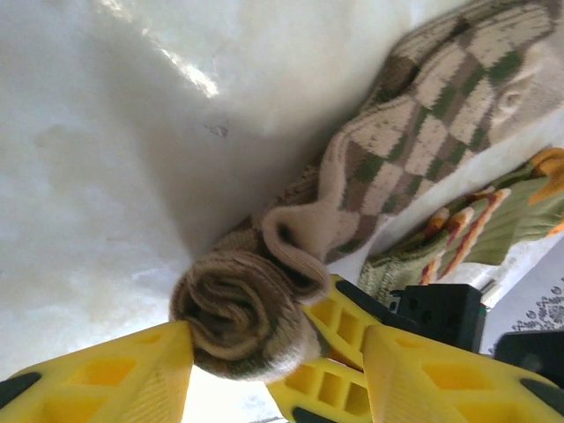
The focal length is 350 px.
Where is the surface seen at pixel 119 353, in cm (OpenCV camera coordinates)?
(-3.3, 2.9, 7.2)

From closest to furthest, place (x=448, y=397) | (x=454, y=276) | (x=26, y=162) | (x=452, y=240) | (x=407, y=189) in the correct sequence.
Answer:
1. (x=448, y=397)
2. (x=26, y=162)
3. (x=407, y=189)
4. (x=452, y=240)
5. (x=454, y=276)

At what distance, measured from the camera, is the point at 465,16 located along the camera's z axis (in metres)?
0.12

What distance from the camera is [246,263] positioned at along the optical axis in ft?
0.33

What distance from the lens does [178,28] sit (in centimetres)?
8.0

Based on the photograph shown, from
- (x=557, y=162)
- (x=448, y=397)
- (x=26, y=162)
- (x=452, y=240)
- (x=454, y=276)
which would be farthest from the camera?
(x=454, y=276)

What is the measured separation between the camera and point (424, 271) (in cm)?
23.9

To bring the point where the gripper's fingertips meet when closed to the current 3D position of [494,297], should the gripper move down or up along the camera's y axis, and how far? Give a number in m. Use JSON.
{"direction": "down", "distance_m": 0.083}

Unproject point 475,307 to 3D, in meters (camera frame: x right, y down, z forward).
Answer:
(0.087, 0.041, 0.149)

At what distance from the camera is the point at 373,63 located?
4.71 inches

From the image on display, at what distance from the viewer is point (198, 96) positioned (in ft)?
0.30

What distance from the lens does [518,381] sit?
63 mm

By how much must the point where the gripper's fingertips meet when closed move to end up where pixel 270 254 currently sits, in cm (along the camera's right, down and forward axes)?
(-0.3, -2.1, 1.9)

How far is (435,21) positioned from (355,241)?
9.2 cm

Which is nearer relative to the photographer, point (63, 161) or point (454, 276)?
point (63, 161)

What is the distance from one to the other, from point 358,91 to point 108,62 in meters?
0.08

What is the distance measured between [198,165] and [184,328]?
47mm

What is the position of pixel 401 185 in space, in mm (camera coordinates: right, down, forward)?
(54, -12, 149)

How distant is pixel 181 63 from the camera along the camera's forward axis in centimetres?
8.5

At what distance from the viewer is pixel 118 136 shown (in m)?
0.09

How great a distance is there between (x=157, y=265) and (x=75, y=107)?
2.34 inches

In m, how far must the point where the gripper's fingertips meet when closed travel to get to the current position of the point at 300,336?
0.007

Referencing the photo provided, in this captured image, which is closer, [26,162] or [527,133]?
[26,162]

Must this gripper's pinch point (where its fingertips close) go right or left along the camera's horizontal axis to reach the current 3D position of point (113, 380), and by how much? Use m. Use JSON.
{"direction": "left", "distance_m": 0.036}

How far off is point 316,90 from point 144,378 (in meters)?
0.09

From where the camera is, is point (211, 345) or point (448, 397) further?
point (211, 345)

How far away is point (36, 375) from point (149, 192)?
53mm
